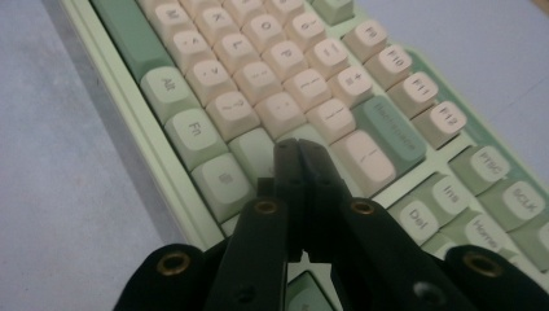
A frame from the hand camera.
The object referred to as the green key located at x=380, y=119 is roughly 3 centimetres long.
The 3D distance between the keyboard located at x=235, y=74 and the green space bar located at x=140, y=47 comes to 4 centimetres.
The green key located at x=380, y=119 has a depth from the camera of 13 centimetres.
